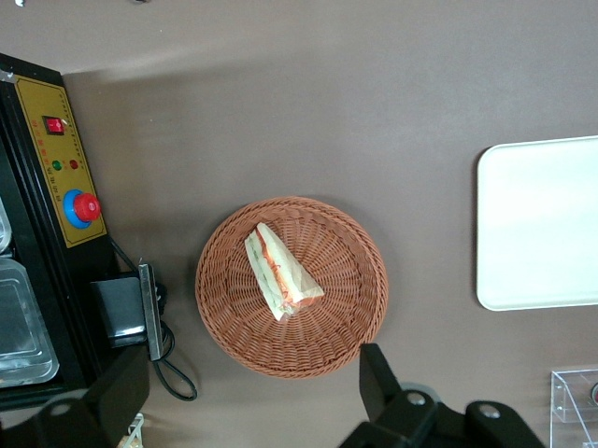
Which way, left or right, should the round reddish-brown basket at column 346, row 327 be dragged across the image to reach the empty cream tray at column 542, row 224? Right
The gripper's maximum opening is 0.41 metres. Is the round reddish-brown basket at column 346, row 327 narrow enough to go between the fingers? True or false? True
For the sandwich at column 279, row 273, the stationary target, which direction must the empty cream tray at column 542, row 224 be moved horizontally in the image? Left
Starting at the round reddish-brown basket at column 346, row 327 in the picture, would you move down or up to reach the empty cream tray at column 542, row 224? Up
